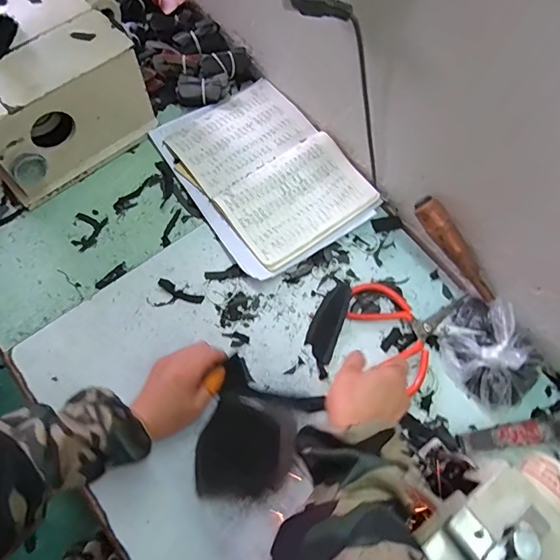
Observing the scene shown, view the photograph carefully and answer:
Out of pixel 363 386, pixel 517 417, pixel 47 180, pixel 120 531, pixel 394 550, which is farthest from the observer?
pixel 47 180

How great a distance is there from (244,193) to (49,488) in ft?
1.365

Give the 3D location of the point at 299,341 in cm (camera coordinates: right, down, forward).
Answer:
(2.5, 8.1, 56.3)

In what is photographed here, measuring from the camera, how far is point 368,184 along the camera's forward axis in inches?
24.74

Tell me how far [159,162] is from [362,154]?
0.308m

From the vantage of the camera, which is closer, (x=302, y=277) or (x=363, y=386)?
(x=363, y=386)

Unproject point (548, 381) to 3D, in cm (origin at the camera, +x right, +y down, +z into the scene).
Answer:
(35.3, 13.3, 55.8)

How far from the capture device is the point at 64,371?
1.745 ft

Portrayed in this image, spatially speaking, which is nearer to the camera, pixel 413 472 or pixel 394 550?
pixel 394 550

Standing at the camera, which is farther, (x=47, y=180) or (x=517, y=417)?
(x=47, y=180)

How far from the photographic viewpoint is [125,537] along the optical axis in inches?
18.41

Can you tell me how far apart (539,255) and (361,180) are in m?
0.256

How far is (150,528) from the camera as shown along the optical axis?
18.68 inches

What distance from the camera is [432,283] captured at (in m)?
0.604

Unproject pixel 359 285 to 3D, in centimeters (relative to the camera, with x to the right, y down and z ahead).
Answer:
(11.1, 0.8, 59.4)

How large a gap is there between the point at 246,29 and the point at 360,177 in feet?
0.987

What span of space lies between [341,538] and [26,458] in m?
0.274

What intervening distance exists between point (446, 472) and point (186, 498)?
11.78 inches

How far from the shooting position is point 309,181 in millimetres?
624

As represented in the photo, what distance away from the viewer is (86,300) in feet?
1.867

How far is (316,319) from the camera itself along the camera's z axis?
1.875ft

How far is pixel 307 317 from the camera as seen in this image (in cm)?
57.7

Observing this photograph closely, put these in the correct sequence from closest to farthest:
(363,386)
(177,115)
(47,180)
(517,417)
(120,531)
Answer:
(363,386) < (120,531) < (517,417) < (47,180) < (177,115)
